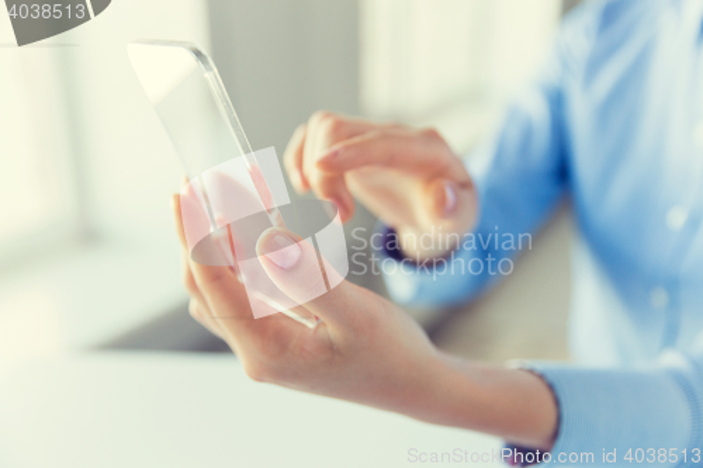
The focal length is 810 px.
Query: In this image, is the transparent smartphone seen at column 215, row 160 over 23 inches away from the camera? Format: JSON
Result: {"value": false}
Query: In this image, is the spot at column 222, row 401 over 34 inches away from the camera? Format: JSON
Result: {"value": false}
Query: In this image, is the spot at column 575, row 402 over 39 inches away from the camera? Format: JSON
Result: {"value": false}
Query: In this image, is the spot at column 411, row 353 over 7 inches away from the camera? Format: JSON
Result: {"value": true}
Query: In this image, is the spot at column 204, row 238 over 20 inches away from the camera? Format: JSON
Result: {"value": false}
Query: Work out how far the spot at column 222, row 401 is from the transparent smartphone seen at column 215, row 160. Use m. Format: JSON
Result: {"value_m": 0.21}
